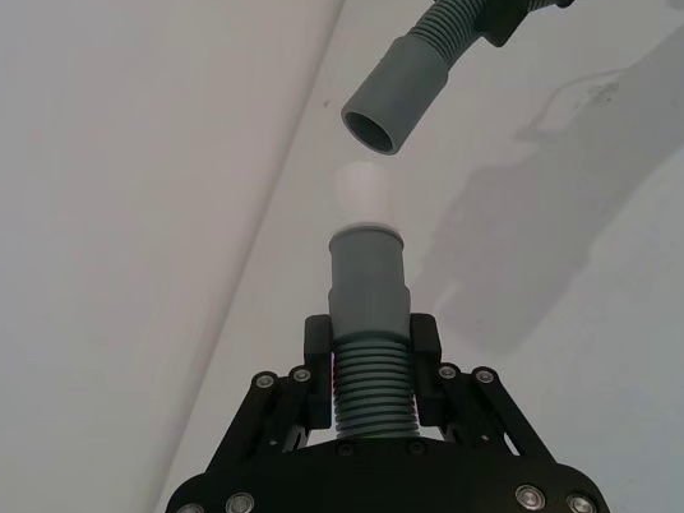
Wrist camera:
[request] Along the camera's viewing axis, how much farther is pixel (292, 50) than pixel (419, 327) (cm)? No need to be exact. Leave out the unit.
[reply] 36
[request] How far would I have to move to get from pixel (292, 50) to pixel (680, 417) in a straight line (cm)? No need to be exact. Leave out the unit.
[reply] 45
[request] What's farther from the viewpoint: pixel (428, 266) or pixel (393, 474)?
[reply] pixel (428, 266)
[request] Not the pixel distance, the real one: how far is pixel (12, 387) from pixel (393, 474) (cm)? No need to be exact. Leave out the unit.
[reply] 26
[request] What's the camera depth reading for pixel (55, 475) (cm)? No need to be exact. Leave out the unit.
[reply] 28
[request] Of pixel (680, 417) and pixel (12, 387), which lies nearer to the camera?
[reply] pixel (680, 417)
